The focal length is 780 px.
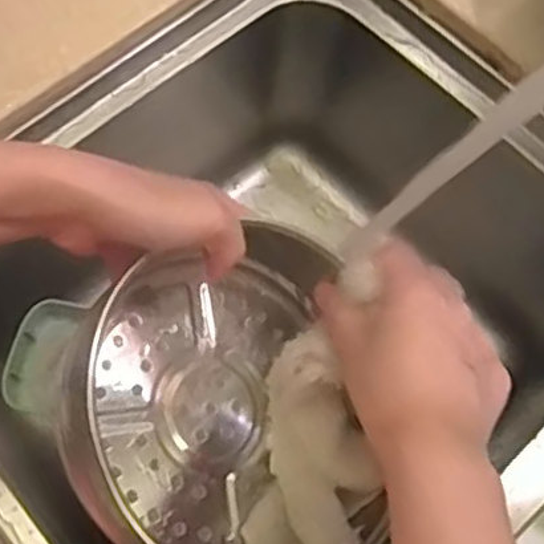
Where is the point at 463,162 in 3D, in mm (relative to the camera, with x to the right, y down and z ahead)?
(76, -44, 317)

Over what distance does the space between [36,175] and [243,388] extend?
0.168 m

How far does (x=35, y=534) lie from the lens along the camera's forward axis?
0.411m

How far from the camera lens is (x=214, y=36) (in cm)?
54.2

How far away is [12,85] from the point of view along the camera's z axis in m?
0.475

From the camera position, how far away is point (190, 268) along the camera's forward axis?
0.432 meters

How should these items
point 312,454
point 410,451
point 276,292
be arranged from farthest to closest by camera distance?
point 276,292, point 312,454, point 410,451

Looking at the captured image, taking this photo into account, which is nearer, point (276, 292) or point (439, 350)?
point (439, 350)

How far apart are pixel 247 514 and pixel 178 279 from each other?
12.6cm

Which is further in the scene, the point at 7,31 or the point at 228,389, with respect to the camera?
the point at 7,31

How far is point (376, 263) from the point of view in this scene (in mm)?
399

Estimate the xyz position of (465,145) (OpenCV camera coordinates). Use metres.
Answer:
(0.075, -0.050, 0.309)

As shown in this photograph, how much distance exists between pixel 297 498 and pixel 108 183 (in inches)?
7.27

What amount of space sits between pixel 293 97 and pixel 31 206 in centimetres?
38.5

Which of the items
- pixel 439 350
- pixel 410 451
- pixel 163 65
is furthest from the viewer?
pixel 163 65

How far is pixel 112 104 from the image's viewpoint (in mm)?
513

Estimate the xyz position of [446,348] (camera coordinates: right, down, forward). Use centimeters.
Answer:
(7.7, 3.3, 35.9)

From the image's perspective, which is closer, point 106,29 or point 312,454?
point 312,454

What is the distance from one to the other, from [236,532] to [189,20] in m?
0.332

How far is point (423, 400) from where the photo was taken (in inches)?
13.26

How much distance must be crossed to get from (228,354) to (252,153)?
1.013 feet

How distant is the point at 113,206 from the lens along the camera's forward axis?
1.103ft

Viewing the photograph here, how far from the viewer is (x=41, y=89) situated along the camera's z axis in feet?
1.569
